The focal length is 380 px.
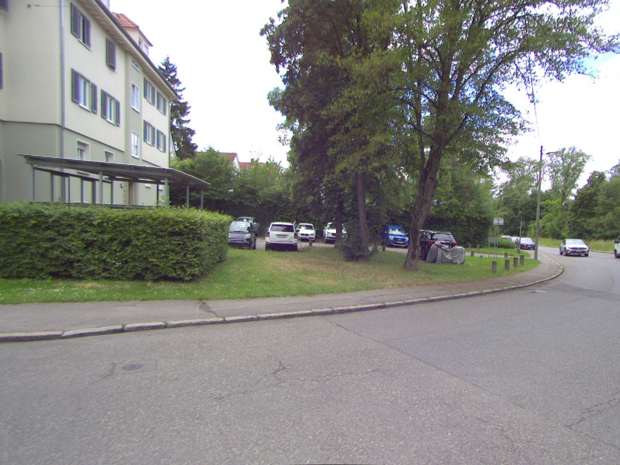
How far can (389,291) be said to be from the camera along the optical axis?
9.91 meters

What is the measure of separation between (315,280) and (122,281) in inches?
192

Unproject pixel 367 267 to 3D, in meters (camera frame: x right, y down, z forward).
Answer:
(2.17, 1.24, 14.20)

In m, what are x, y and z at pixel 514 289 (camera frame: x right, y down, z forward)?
(6.59, 1.75, 11.84)

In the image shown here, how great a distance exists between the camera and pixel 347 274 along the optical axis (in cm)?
1222

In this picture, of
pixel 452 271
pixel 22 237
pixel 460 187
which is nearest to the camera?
pixel 22 237

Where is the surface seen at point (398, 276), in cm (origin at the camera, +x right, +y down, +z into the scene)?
(293, 140, 1240)

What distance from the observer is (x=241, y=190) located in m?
34.8

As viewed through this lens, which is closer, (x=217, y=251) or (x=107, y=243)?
(x=107, y=243)

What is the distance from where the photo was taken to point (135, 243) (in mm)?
9238

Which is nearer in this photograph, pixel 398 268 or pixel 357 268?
pixel 357 268

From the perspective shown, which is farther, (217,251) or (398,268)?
(398,268)

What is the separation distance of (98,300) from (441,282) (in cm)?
931

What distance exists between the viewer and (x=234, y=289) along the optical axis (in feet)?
29.6

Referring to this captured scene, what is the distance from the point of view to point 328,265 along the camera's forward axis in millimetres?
14183

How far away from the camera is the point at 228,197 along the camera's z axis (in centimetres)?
3602

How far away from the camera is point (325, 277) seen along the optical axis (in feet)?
38.4

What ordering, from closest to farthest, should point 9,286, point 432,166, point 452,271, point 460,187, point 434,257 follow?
point 9,286 → point 432,166 → point 452,271 → point 434,257 → point 460,187

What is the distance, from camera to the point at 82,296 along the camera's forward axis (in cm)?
751

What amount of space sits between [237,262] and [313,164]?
283 inches

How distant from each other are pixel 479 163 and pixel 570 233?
53481 mm

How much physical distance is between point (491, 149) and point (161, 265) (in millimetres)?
11099

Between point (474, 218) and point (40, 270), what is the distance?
33112 millimetres
